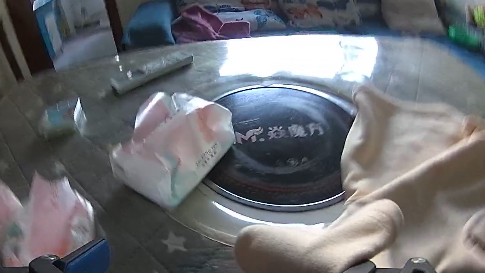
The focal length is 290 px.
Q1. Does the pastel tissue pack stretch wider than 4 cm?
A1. yes

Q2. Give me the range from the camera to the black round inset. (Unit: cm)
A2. 31.8 cm

